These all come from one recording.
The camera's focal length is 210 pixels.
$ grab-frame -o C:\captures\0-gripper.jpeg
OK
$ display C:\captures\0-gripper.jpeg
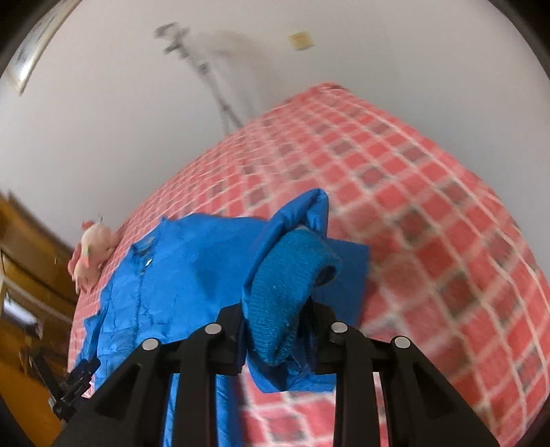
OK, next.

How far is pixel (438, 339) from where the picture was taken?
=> 14.6 cm
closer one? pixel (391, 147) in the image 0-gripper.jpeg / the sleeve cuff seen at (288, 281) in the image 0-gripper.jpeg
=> the sleeve cuff seen at (288, 281) in the image 0-gripper.jpeg
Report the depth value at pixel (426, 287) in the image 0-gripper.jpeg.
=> 18.0 cm
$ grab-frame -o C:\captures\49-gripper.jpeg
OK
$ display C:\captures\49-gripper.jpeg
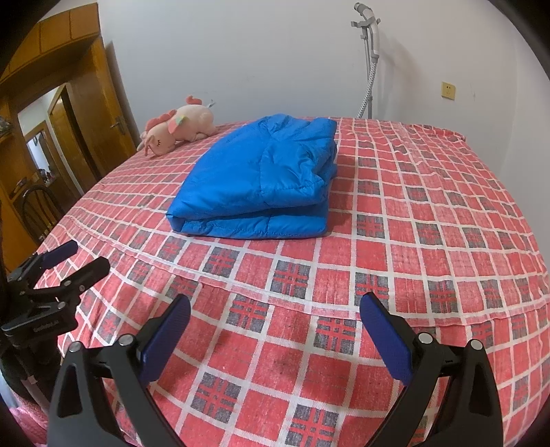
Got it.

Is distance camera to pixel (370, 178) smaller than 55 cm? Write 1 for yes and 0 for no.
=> 1
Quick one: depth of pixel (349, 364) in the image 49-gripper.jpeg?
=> 16.1 cm
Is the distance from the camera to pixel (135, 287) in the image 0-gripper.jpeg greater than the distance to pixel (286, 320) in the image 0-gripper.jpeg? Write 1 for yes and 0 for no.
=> 1
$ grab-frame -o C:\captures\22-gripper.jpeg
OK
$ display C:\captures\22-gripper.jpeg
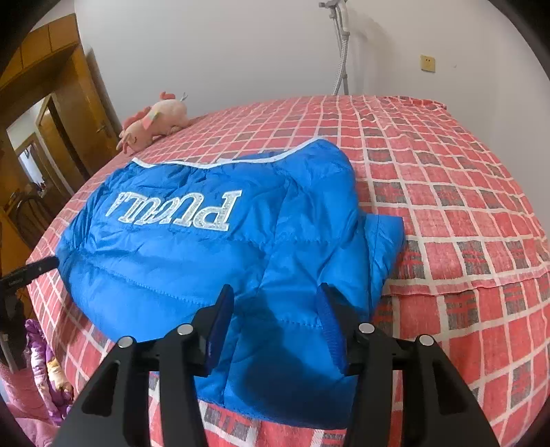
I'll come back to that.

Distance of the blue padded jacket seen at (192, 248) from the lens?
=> 16.7 cm
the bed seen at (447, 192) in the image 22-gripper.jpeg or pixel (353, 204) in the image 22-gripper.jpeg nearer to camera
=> pixel (353, 204) in the image 22-gripper.jpeg
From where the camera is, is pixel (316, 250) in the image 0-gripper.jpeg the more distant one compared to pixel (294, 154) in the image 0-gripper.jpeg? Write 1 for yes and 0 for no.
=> 0
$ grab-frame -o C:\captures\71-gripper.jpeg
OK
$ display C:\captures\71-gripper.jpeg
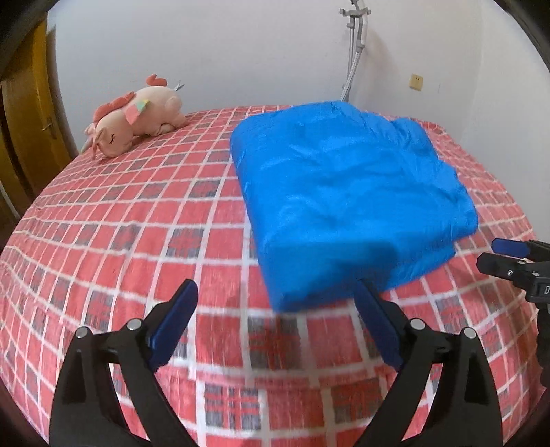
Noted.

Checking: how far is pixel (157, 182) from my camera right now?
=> 31.3 cm
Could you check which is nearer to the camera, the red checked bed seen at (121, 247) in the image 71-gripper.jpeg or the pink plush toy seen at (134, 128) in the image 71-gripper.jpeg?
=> the red checked bed
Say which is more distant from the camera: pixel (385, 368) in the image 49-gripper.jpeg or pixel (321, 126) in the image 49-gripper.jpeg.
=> pixel (321, 126) in the image 49-gripper.jpeg
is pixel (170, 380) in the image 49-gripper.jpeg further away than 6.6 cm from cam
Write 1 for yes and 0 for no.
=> 1
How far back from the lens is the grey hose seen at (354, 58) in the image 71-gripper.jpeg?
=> 64.3 cm
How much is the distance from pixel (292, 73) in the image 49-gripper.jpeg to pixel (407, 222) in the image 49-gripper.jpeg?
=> 107.2 cm
